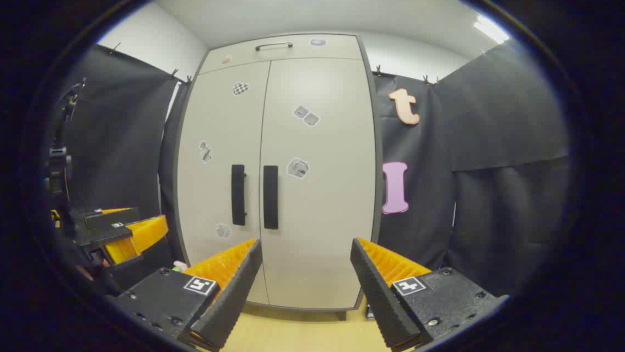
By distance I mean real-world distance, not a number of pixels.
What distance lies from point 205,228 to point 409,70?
1.54 meters

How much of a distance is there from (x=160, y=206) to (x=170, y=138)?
21.00 inches

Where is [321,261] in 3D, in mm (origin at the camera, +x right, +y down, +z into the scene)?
(22, 226, 368)

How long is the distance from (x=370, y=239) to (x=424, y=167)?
755 millimetres

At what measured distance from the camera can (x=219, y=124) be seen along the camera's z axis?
1.242 ft

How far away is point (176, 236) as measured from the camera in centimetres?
93.3

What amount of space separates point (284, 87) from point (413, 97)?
947 millimetres

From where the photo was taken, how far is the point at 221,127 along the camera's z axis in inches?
14.89

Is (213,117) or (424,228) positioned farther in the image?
(424,228)

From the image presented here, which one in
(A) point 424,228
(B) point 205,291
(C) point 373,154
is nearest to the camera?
(B) point 205,291

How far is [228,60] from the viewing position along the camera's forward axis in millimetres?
388

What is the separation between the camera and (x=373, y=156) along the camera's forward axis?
14.27 inches

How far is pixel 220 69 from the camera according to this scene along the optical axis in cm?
38.6

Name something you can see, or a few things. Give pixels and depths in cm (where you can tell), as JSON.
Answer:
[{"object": "wooden floor", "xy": [303, 335]}, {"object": "thin handle", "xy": [273, 43], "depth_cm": 38.0}, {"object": "beige double-door shoe cabinet", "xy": [281, 180], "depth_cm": 37.2}]

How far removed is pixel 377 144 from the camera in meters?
0.36

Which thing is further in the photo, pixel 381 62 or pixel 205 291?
pixel 381 62

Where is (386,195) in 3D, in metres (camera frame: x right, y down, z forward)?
(0.382, 0.112, 0.858)

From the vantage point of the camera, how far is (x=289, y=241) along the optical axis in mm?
370
